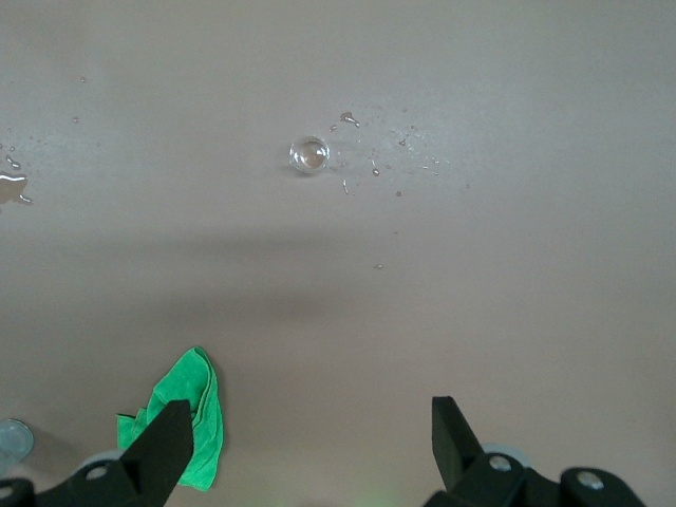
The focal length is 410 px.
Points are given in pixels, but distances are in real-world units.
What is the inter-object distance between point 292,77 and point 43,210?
1.386ft

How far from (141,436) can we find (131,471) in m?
0.010

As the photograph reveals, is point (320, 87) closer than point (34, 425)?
Yes

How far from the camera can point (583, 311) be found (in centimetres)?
62.3

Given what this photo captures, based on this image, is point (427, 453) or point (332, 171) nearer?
point (332, 171)

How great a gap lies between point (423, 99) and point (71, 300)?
2.012 feet

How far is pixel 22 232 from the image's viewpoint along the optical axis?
0.617 meters

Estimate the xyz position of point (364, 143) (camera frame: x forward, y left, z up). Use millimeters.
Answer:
(583, -35, 160)

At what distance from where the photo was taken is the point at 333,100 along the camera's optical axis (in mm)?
573

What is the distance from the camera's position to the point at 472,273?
0.615 meters

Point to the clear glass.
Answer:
(308, 153)

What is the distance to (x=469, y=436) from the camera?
0.392ft

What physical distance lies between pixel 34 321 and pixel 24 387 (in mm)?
117

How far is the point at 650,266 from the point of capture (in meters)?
0.608

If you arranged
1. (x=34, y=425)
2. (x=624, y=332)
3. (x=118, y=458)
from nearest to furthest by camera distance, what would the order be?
1. (x=118, y=458)
2. (x=624, y=332)
3. (x=34, y=425)

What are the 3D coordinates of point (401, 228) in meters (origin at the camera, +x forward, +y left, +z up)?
(0.604, -0.091, 0.039)

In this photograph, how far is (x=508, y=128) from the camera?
57.5 cm

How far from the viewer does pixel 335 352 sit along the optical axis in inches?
25.27
